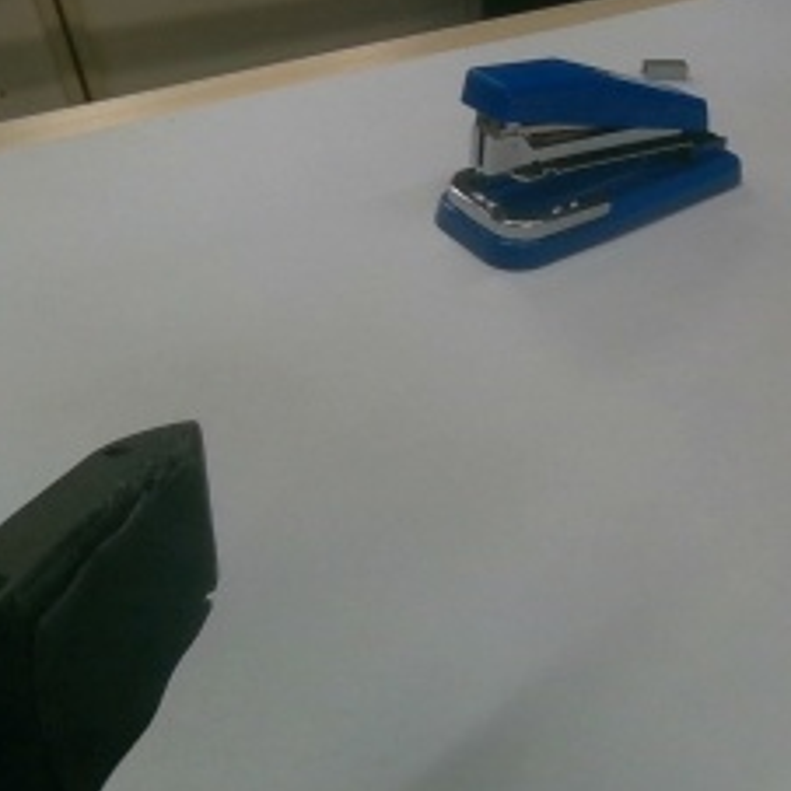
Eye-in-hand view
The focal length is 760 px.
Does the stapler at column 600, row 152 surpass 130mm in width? No
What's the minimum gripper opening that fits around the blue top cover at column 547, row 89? A gripper closing on the blue top cover at column 547, row 89 needs an opening of about 20mm.
